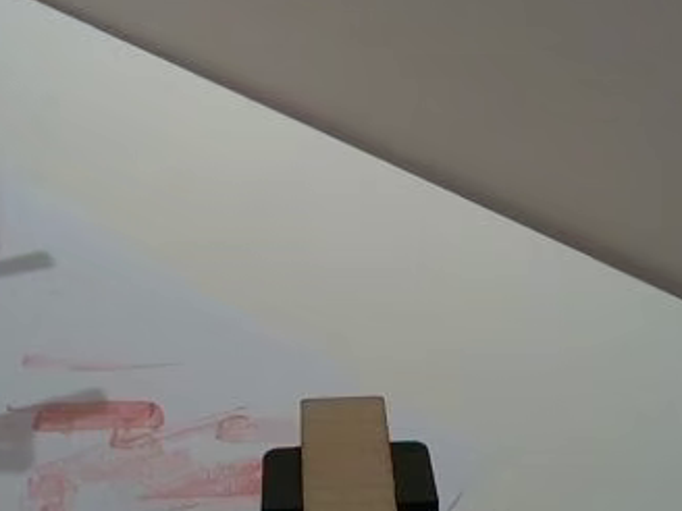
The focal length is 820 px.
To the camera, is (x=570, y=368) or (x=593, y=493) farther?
(x=570, y=368)

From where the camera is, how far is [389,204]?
1.369ft

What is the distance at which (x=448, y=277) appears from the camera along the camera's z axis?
14.62 inches

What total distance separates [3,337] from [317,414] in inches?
7.14

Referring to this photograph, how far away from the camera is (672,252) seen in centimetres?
37.8

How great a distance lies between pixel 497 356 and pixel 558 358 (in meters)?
0.025

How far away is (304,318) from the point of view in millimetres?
334

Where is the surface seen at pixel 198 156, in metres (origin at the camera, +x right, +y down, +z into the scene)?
(-0.074, -0.051, 0.424)

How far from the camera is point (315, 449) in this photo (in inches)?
6.36

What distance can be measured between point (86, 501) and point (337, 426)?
4.82 inches

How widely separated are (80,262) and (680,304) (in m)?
0.265

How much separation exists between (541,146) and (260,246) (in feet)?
0.473

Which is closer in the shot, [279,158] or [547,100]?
[547,100]

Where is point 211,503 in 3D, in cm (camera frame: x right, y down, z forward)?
(-4.1, 7.8, 25.5)

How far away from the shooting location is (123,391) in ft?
0.949

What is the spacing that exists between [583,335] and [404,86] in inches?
6.50

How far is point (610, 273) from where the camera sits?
1.270 feet

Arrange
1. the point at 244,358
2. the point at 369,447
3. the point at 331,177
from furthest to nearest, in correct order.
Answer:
the point at 331,177 → the point at 244,358 → the point at 369,447

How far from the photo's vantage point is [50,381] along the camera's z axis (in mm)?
288

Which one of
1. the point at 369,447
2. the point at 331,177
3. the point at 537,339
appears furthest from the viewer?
the point at 331,177

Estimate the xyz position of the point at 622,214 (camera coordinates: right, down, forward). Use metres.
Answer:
(0.132, -0.019, 0.386)

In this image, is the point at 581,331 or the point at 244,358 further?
the point at 581,331

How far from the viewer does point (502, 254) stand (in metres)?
0.392
